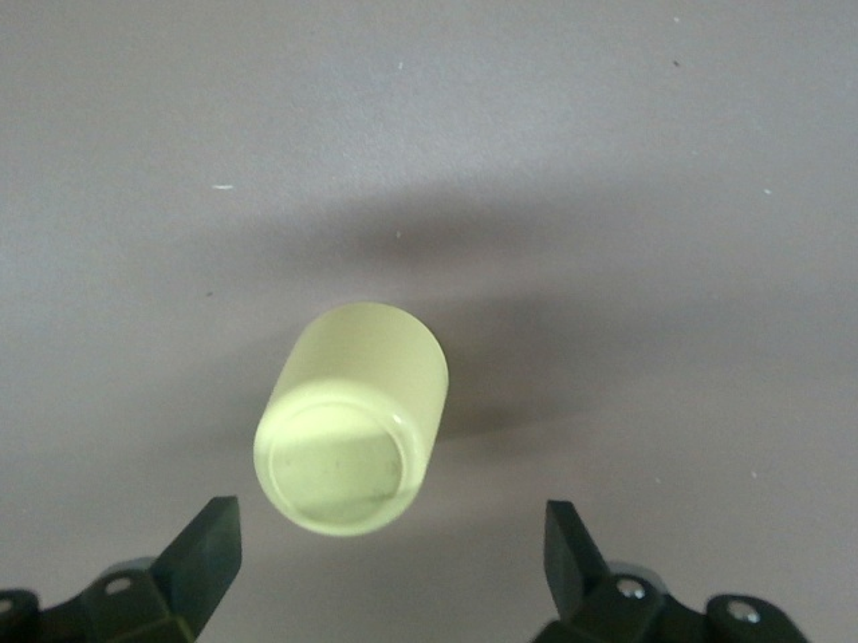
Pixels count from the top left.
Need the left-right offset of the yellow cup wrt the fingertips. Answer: left by 16 millimeters
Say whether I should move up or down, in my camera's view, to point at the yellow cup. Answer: up
